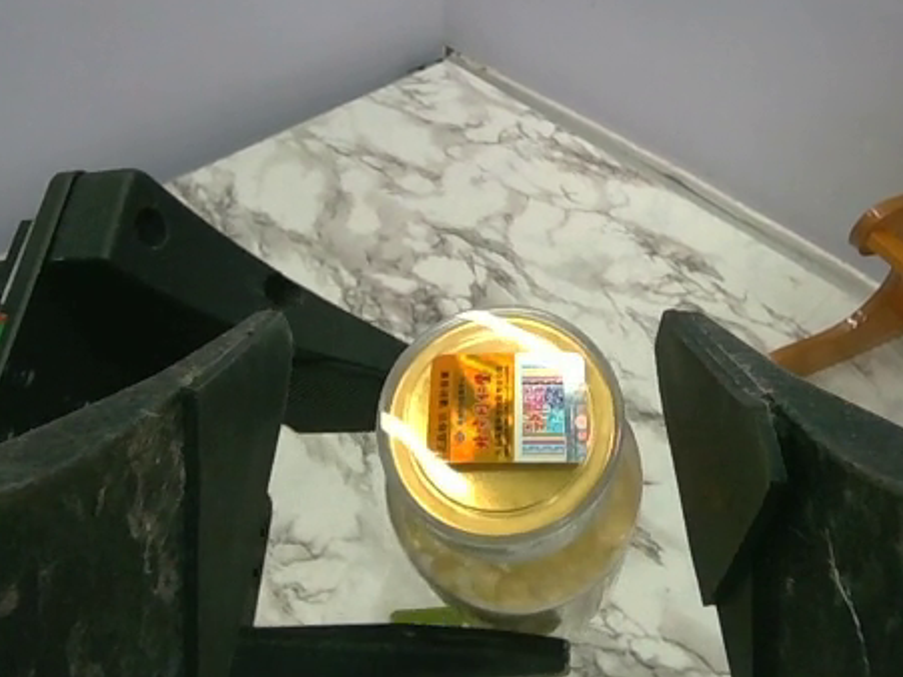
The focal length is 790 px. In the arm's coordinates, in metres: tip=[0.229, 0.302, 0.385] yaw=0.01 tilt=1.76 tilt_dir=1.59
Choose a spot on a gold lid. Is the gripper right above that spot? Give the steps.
Gold lid: pixel (473, 499)
Going straight down, the gripper lands: below the picture
Offset right in the picture ~ 0.001 m
Offset up in the picture ~ -0.038 m (measured in the arm's xy plane; from this camera angle, the point appears above the landing spot)
Picture right, in the arm's axes = (cos(yaw), sin(yaw)) = (cos(0.01), sin(0.01)) = (1.000, 0.010)
Picture up, in the arm's axes = (-sin(yaw), cos(yaw)) = (-0.010, 1.000)
Move = offset right * picture right + offset up * picture up = 0.001 * (1.000, 0.010) + (-0.038) * (-0.010, 1.000) = (0.001, -0.038) m
Target = tip + move = (0.229, 0.302) + (0.001, -0.038) = (0.230, 0.264) m
Length of the move = sqrt(0.001**2 + (-0.038)**2) = 0.038 m
Lined up (within 0.02 m)? 0.038 >= 0.02, so no
